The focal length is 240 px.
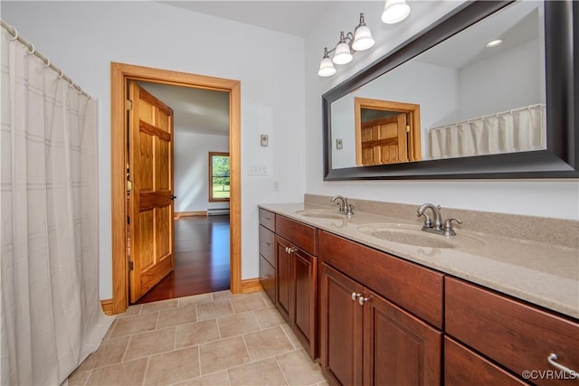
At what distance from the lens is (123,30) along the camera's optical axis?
205 cm

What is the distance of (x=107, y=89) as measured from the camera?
2004mm

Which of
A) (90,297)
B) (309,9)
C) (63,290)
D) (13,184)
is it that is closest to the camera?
(13,184)

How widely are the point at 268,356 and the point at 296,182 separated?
5.31 ft

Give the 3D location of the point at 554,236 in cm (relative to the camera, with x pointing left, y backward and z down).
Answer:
(-92, -84, 15)

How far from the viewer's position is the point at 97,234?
195 centimetres

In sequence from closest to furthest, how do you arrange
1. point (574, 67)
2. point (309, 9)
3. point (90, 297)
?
point (574, 67) < point (90, 297) < point (309, 9)

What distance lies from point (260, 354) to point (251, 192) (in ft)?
4.62

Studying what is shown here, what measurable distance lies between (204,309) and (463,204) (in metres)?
2.05

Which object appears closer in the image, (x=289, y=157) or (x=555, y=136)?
(x=555, y=136)

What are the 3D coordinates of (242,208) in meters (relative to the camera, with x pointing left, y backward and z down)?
(0.48, -2.43, 0.15)

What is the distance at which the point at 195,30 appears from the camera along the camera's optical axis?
7.42 feet

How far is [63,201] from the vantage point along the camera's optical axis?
1434mm

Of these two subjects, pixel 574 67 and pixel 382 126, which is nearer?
pixel 574 67

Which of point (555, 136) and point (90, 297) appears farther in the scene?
point (90, 297)

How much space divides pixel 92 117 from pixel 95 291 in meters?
1.35

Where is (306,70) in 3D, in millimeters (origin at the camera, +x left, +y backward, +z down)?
(-181, -2627, -1324)

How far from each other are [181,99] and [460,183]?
457 centimetres

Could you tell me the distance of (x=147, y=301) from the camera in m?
2.23

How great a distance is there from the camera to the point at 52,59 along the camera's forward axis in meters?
1.88

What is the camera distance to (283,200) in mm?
2586

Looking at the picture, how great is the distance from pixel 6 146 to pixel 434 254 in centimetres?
174

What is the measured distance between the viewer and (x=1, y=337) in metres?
0.97
